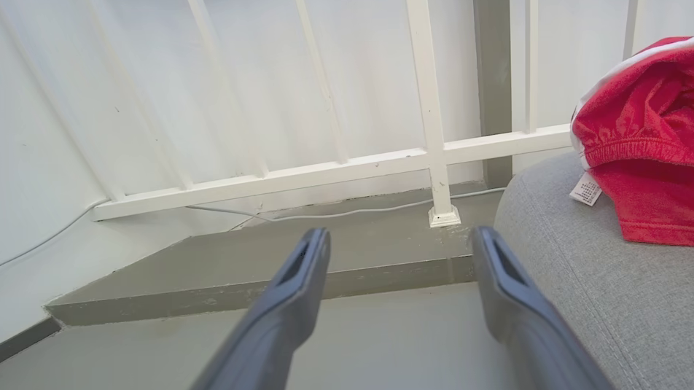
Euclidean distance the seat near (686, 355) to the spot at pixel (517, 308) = 23 centimetres
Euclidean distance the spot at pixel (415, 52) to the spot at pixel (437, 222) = 38 centimetres
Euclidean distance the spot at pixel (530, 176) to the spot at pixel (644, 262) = 21 centimetres
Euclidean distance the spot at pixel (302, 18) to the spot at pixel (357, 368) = 64 centimetres
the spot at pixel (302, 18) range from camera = 68 centimetres
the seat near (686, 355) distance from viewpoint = 19 centimetres
